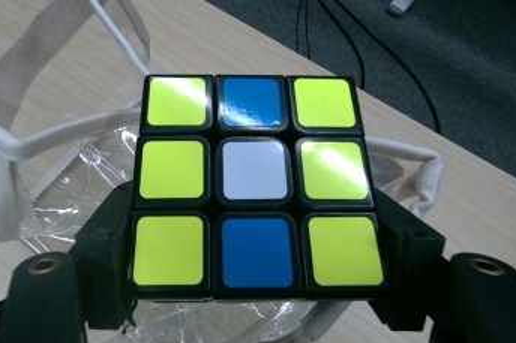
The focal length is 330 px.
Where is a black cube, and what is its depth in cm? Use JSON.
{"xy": [251, 183], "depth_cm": 8.1}
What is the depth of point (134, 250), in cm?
7.4
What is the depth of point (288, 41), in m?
1.310
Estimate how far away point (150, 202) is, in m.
0.079
